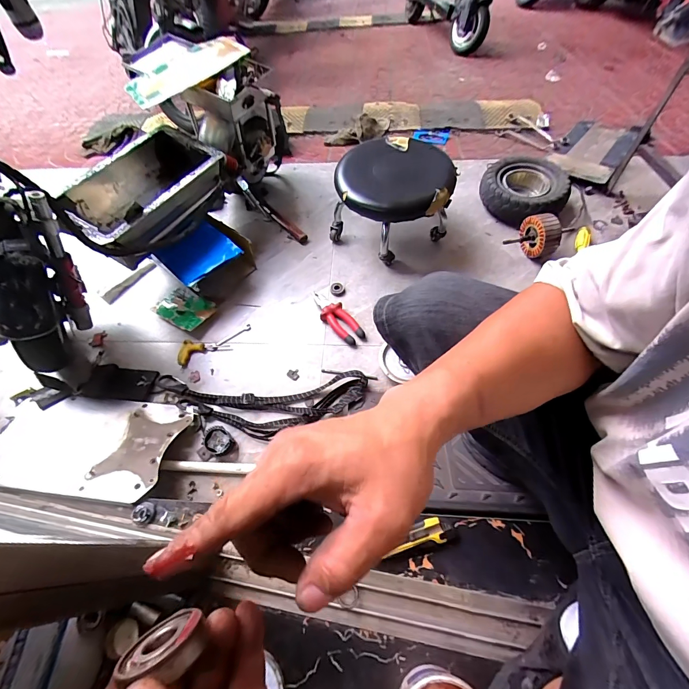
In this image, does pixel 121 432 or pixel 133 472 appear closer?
pixel 133 472

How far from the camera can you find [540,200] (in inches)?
39.53

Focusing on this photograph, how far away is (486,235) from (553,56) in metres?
1.898

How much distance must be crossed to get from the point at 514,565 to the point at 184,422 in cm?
69.5

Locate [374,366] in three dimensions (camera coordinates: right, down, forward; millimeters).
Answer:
(72, 53, 839)

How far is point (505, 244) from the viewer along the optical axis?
986 millimetres

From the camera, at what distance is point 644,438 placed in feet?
0.928

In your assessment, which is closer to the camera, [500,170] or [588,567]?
[588,567]

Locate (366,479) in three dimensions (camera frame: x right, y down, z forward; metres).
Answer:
(0.012, 0.073, 0.185)

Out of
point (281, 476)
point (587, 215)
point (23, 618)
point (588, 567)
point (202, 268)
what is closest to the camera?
point (281, 476)

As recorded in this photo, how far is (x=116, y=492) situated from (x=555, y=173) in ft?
4.753

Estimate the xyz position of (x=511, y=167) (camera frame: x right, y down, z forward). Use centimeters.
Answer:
(53.9, -57.3, 111.2)

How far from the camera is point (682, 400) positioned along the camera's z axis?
24.8 cm

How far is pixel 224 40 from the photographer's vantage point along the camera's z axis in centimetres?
99.0

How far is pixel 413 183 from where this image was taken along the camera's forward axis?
39.42 inches

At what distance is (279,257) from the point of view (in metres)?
1.064

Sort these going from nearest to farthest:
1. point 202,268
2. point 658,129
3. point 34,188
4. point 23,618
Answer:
point 23,618
point 34,188
point 202,268
point 658,129

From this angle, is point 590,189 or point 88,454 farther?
point 590,189

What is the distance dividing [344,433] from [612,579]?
32.7cm

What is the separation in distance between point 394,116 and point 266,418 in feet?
4.786

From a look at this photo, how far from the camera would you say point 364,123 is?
1.398 metres

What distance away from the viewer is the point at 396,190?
3.287ft

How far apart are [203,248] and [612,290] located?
905mm
